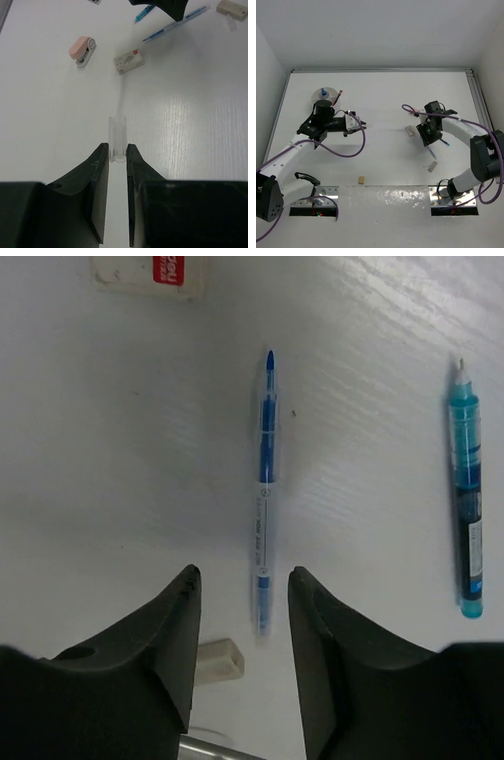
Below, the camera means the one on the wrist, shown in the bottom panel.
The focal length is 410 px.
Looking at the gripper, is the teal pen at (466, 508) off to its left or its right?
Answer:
In this image, the teal pen at (466, 508) sits on the gripper's right.
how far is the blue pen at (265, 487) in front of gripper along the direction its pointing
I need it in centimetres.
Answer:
Only counting the approach direction, the blue pen at (265, 487) is forward of the fingertip plane by 3.0 centimetres.
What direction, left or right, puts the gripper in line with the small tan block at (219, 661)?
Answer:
To line up with the small tan block at (219, 661), the gripper must shift left.
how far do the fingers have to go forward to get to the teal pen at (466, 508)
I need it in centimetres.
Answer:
Depth-wise, along the approach, the teal pen at (466, 508) lies in front of the fingers by 2.3 centimetres.
